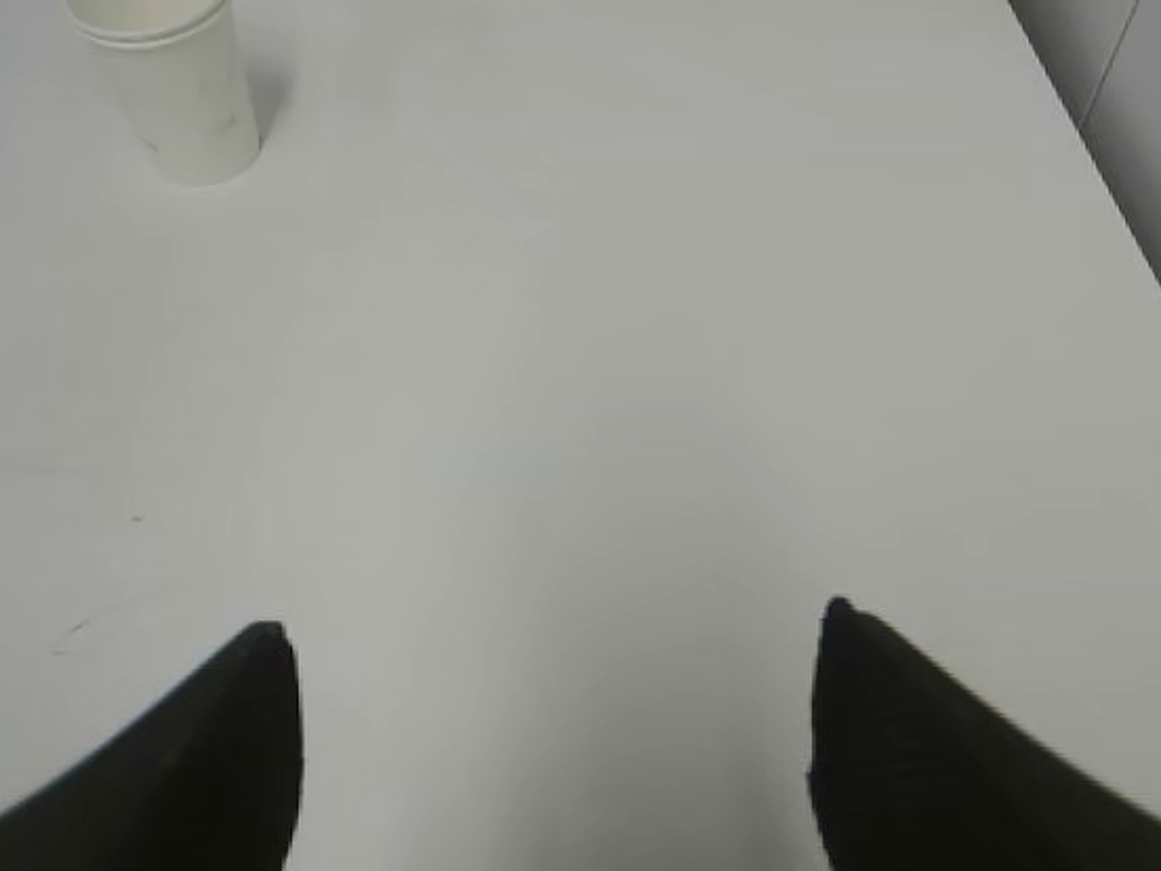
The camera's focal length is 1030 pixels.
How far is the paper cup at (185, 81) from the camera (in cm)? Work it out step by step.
True span ~ 5.9 cm
Opposite edges: (116, 98), (245, 67)
Span in pixels = sqrt((245 - 116)**2 + (98 - 67)**2) = 133 px
Distance from the camera = focal length * true span / span in pixels = 1030 * 5.9 / 133 = 45.7 cm
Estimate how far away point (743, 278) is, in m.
0.46
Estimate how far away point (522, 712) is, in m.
0.35
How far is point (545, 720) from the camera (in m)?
0.35
